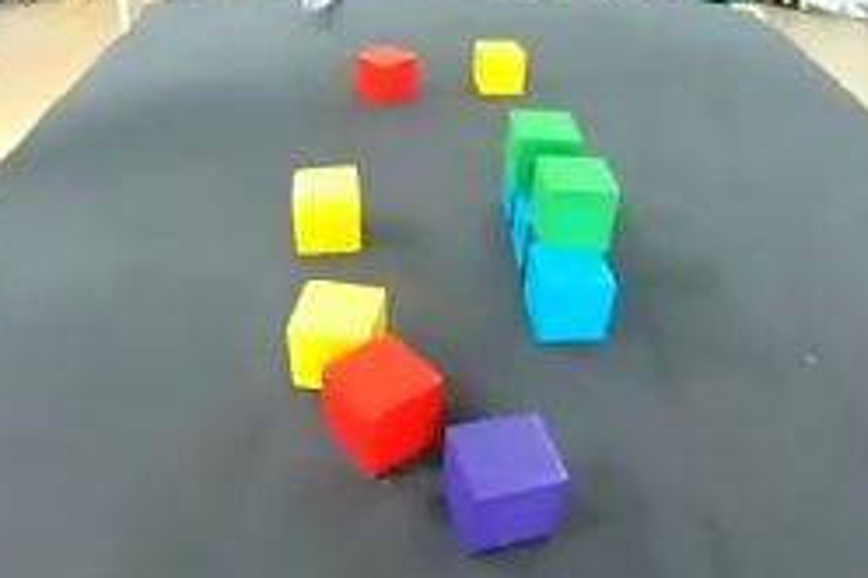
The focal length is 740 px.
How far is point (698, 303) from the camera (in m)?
0.323
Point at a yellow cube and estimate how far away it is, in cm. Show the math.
Position in the image: (337, 320)
Edges: (288, 334), (379, 334)
Apparent span = 379 - 288 = 91 px
Physical span ≈ 3.3 cm
Distance = focal length * physical span / apparent span = 740 * 3.3 / 91 = 26.8 cm
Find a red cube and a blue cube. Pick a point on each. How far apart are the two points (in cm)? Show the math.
Red cube: pixel (383, 394), depth ≈ 23.8 cm
Blue cube: pixel (572, 289), depth ≈ 28.5 cm
Difference in the image plane ≈ 8.4 cm
Depth difference = 28.5 - 23.8 = 4.7 cm
Distance = sqrt(difference in the image plane^2 + depth difference^2) = sqrt(8.4^2 + 4.7^2) = 9.6 cm
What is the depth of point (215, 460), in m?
0.257
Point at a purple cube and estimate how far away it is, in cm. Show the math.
Position in the image: (502, 464)
Edges: (492, 417), (518, 540)
Apparent span = sqrt((518 - 492)^2 + (540 - 417)^2) = 126 px
Physical span ≈ 3.9 cm
Distance = focal length * physical span / apparent span = 740 * 3.9 / 126 = 22.9 cm
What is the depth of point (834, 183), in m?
0.418
